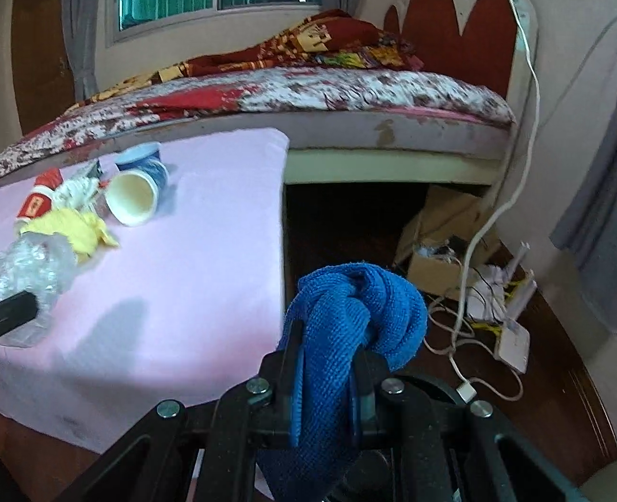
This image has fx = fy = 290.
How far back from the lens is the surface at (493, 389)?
21.8 inches
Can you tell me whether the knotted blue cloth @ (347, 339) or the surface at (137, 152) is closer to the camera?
the knotted blue cloth @ (347, 339)
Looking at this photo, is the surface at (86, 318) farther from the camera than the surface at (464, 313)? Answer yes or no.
no
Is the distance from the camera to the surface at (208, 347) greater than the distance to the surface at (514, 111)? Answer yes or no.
no
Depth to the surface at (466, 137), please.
27.7 inches
